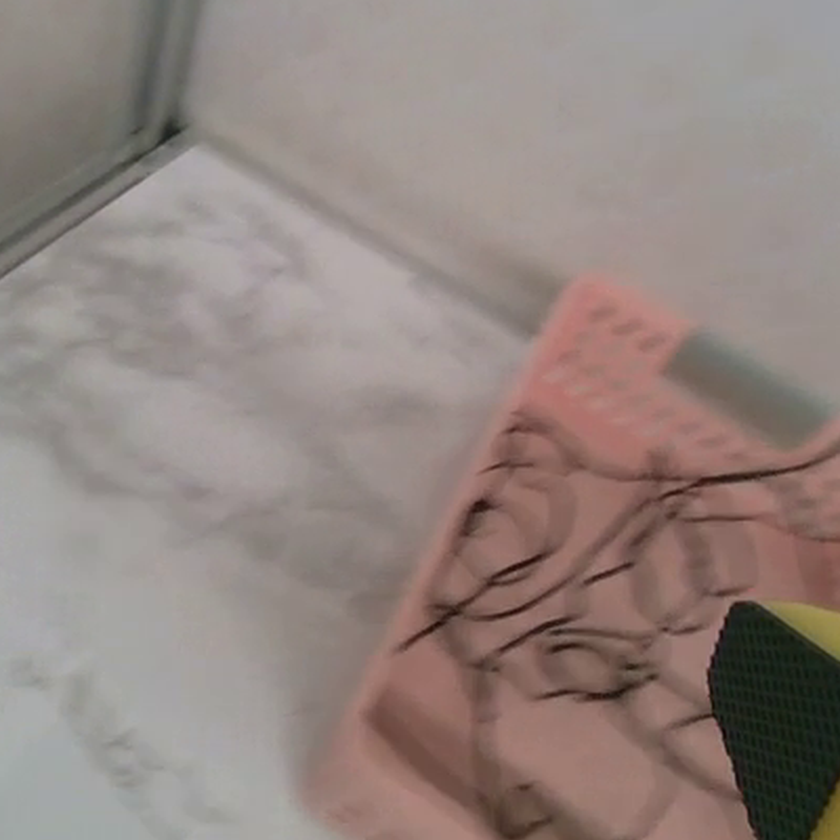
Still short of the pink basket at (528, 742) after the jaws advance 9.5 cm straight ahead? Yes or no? Yes.
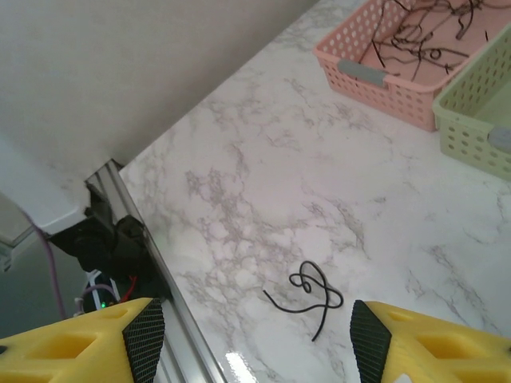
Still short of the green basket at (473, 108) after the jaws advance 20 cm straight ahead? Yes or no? Yes.
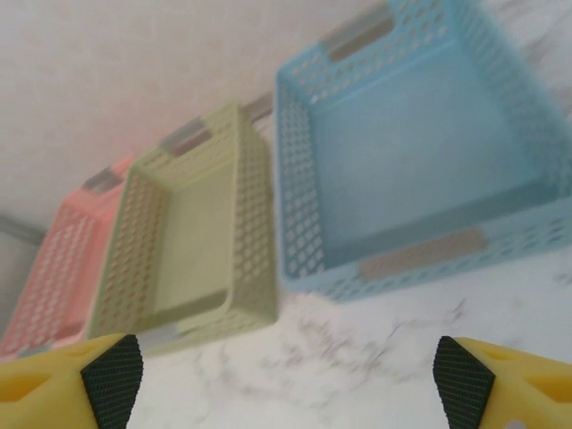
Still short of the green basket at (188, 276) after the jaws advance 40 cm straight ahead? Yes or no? No.
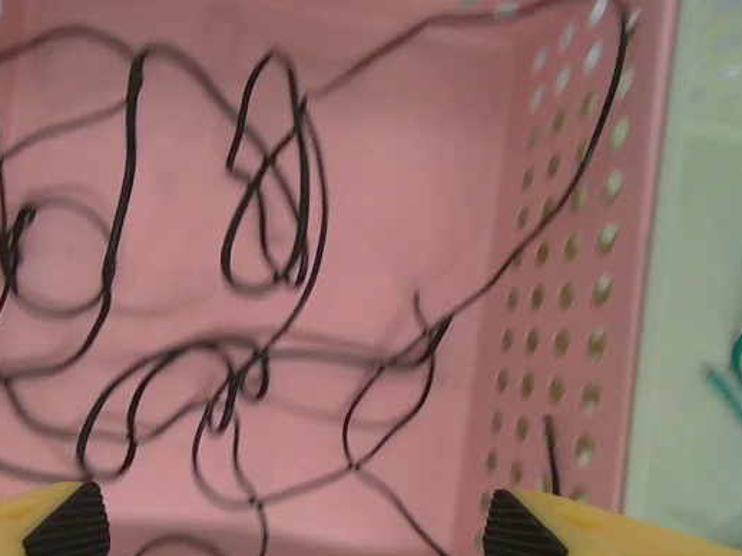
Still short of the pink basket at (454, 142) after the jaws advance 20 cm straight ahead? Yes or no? No.
